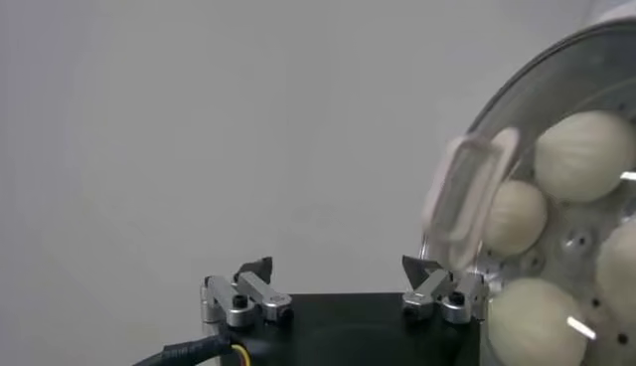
Who's closer to the camera, the point at (50, 75) or the steamer located at (557, 81)?
Answer: The steamer located at (557, 81).
How much distance separates the camera from the cream handle located at (466, 200) in centimeters? A rough figure will do.
Answer: 28 centimetres.
For this image, is the point at (371, 259) less than 42 centimetres away from the camera?
Answer: No.
Is the separation between the point at (346, 65) and the camera under 30 centimetres?
Answer: No.
How far apart, point to point, are the steamer located at (557, 81) and the cream handle located at (466, 200) in centimeters? A rough figure will do.
Answer: 16 centimetres.
